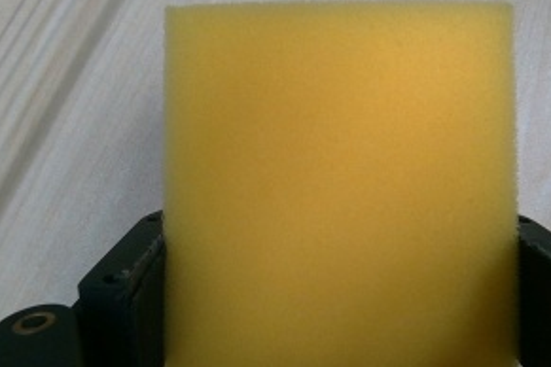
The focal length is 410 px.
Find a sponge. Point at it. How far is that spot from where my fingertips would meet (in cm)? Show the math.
Where the fingertips would meet: pixel (332, 227), depth ~ 11.2 cm
Sponge: pixel (339, 212), depth ~ 7.1 cm
Forward = object depth - fingertip depth = 7.1 - 11.2 = -4.1 cm
Right of the fingertips ~ -0.3 cm
Down from the fingertips ~ -0.5 cm
Total distance = sqrt(forward**2 + right**2 + down**2) = sqrt((-4.1)**2 + (-0.3)**2 + (-0.5)**2) = 4.1 cm
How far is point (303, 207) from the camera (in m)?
0.071
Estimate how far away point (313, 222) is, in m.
0.071
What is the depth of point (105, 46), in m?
0.130
